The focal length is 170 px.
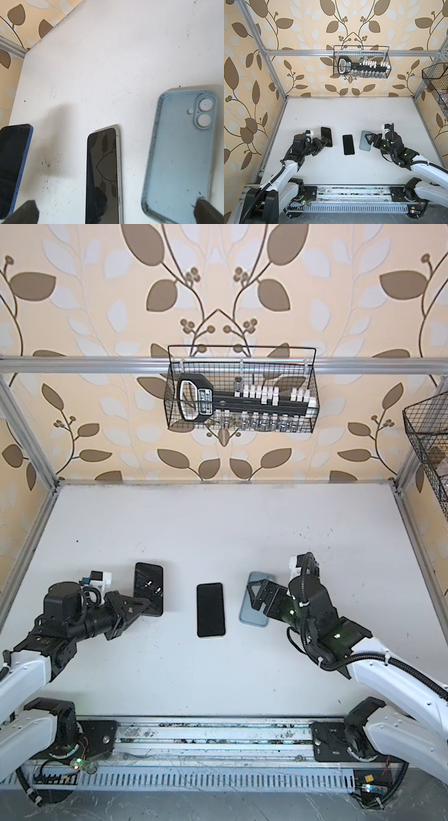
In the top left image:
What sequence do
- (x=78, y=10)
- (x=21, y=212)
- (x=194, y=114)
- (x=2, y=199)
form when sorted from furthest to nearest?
(x=78, y=10), (x=2, y=199), (x=194, y=114), (x=21, y=212)

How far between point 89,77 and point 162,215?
280mm

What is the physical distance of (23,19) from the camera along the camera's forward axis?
2.095ft

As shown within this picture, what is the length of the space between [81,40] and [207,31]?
31.1 cm

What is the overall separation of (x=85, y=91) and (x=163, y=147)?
0.707 ft

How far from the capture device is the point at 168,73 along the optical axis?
0.24m

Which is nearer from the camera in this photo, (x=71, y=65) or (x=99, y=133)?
(x=99, y=133)

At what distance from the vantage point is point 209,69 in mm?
207

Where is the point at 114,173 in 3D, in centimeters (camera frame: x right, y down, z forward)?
(0.5, 8.6, 24.9)

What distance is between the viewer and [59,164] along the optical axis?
0.36m

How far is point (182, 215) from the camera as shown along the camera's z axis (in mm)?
184

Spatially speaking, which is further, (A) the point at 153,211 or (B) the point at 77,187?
(B) the point at 77,187

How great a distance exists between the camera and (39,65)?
0.60 metres

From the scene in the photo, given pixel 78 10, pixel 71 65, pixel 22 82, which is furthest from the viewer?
pixel 22 82

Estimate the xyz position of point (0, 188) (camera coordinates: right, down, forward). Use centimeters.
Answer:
(-18.2, 11.7, 27.9)

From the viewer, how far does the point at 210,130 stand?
188 mm

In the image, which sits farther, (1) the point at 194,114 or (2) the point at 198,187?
(1) the point at 194,114

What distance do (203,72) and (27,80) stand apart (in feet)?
2.01

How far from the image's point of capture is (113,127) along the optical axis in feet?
0.94

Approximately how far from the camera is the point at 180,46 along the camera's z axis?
0.24 meters

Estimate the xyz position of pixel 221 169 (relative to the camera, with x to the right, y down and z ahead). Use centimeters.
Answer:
(11.3, 5.5, 17.2)

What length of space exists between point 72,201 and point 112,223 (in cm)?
10.4

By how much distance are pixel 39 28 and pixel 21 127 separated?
1.635ft
